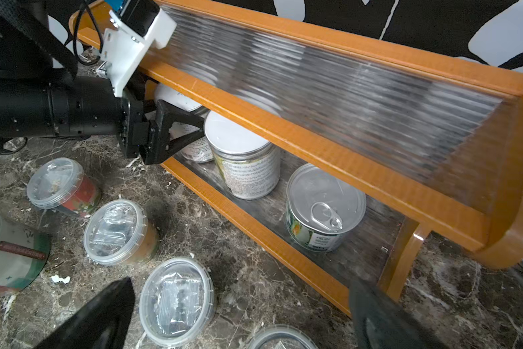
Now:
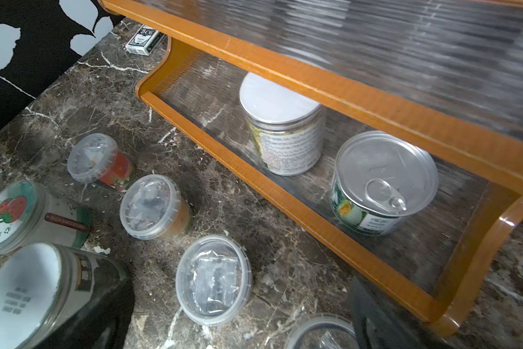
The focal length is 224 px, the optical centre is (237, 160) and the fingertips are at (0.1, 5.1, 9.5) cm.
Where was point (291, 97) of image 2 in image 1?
[249, 131]
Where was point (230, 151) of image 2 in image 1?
[197, 176]
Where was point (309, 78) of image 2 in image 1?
[260, 120]
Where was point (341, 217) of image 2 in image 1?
[295, 236]
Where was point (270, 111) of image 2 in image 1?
[230, 143]
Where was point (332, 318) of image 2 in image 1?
[284, 328]
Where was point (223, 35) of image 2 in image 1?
[190, 77]
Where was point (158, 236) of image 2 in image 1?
[123, 262]
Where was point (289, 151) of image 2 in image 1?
[249, 177]
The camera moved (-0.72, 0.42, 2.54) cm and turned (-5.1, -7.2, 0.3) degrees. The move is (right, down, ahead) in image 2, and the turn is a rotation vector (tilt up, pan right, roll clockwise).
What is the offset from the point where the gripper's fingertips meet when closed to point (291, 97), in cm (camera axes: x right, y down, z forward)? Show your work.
Same point in image 1: (249, 131)
Lens distortion: small
Without the rotation = (249, 131) rotated by (5.1, 7.2, -0.3) degrees = (278, 110)
Parallax in x = 278 − 291 = -13 px
Pixels from centre = 278 − 237 = 41 px
Depth = (focal length × move right − pixels from centre × move ahead) / parallax = (224 × (-0.72) − 41 × 2.54) / (-13) = (-161.28 − 104.14) / (-13) = -265.42 / (-13) = 20.4 cm
Right of the camera ≈ 4.9 cm
Down from the camera ≈ -5.4 cm
Offset = (right, down, depth) − fingertips = (4.9, -5.4, 20.4) − (0.1, 5.1, 9.5) = (4.8, -10.5, 10.9) cm
Would the fingertips close on that exact spot? no
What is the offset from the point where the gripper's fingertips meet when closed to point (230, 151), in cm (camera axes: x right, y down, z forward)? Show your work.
Same point in image 1: (197, 176)
Lens distortion: small
Without the rotation = (197, 176) rotated by (5.1, 7.2, -0.3) degrees = (226, 156)
Parallax in y = 156 − 151 = 5 px, too small to triangulate
Depth by eye ≈ 30.9 cm
Right of the camera = (x − centre x) × depth / focal length = (230 − 237) × 30.9 / 224 = -1.0 cm
Down from the camera = (y − centre y) × depth / focal length = (151 − 160) × 30.9 / 224 = -1.2 cm
Offset = (right, down, depth) − fingertips = (-1.0, -1.2, 30.9) − (0.1, 5.1, 9.5) = (-1.1, -6.3, 21.4) cm
Would the fingertips close on that exact spot? no
